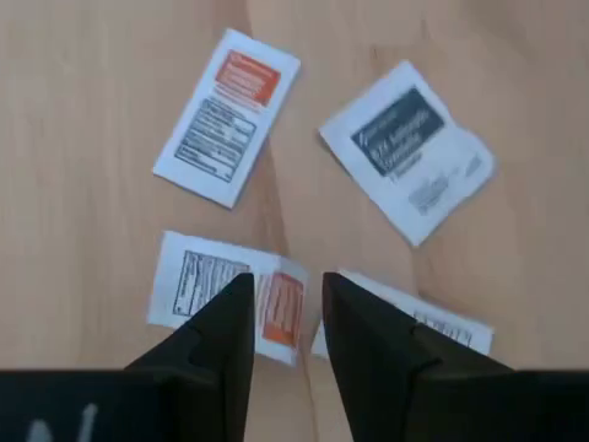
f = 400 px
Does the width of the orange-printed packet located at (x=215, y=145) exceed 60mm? no
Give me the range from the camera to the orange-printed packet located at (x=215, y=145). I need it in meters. 0.144m.
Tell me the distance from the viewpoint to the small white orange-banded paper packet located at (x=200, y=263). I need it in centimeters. It's roughly 13.8cm from the lens.
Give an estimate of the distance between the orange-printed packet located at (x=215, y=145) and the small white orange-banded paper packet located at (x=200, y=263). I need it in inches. I'd say 1.7in.
